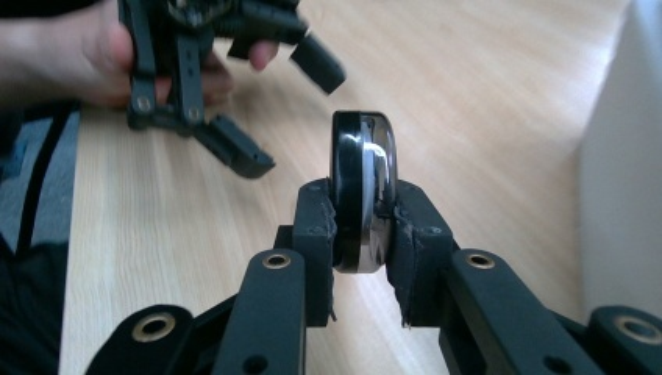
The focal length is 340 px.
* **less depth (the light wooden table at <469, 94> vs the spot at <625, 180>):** the spot at <625, 180>
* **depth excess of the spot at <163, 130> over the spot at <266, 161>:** 7.2 cm
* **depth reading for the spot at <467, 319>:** 6.3 cm
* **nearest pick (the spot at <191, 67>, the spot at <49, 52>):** the spot at <191, 67>
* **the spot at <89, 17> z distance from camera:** 20.0 cm
